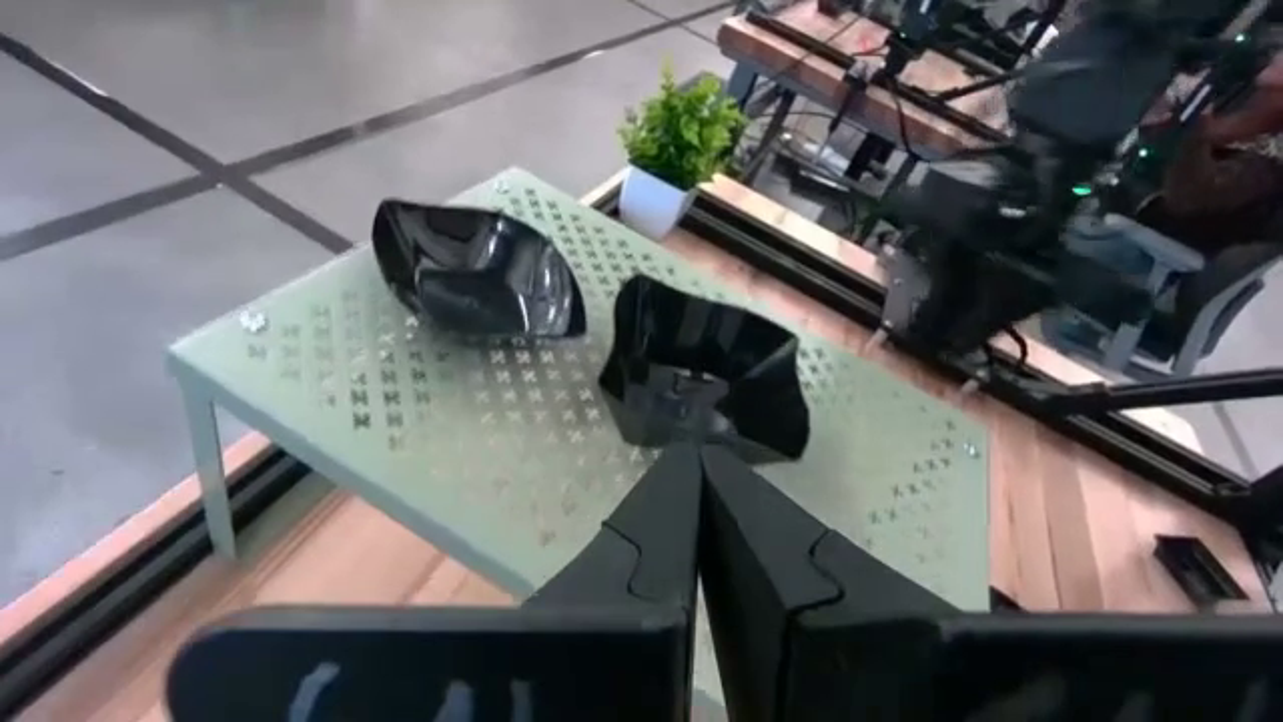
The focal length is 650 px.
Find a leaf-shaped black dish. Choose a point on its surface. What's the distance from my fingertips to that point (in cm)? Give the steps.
Where the fingertips would meet: at (706, 479), depth ≈ 11.0 cm
Leaf-shaped black dish: at (478, 273), depth ≈ 28.8 cm
Forward = object depth − fingertip depth = 28.8 − 11.0 = 17.8 cm
Right of the fingertips ≈ -8.5 cm
Down from the fingertips ≈ -6.0 cm
Straight-line distance = √(forward² + right² + down²) = √(17.8² + (-8.5)² + (-6.0)²) = 20.6 cm
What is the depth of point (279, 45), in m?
2.62
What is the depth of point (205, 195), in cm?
181.1
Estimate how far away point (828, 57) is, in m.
1.76
